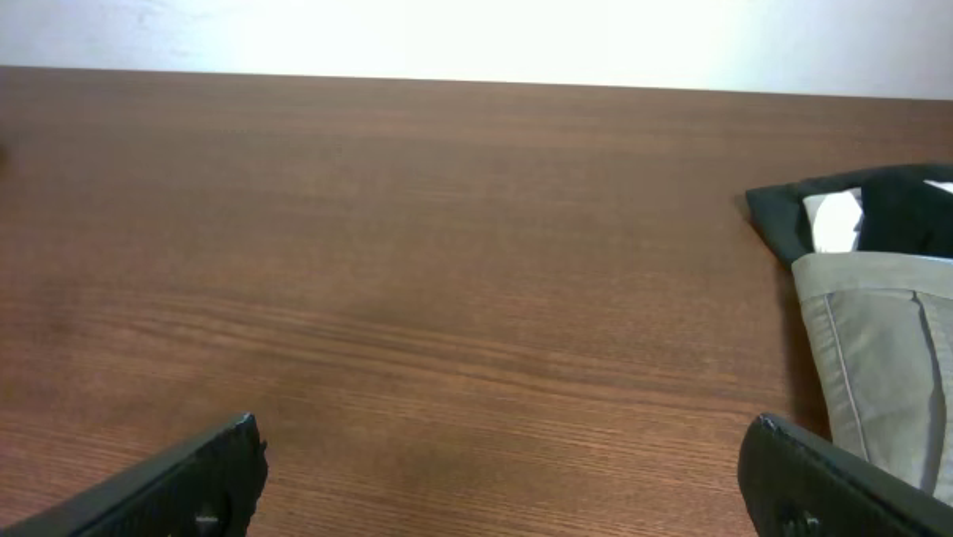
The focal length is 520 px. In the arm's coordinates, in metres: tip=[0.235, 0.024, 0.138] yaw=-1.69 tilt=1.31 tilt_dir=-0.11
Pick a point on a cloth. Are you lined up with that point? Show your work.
Cloth: at (906, 314)
Going straight down, the gripper lands: below the image
Error right in the image ≈ 0.209 m
Error up in the image ≈ 0.138 m
Image right, in the arm's axes = (cos(yaw), sin(yaw)) = (cos(-1.69), sin(-1.69)) = (-0.119, -0.993)
Image up, in the arm's axes = (-sin(yaw), cos(yaw)) = (0.993, -0.119)
Move = error right × image right + error up × image up = 0.209 × (-0.119, -0.993) + 0.138 × (0.993, -0.119) = (0.112, -0.224) m
Target = tip + move = (0.235, 0.024) + (0.112, -0.224) = (0.347, -0.200) m
Distance to move = √(0.112² + (-0.224)²) = 0.250 m
Lined up (within 0.02 m)? 0.250 ≥ 0.02, so no
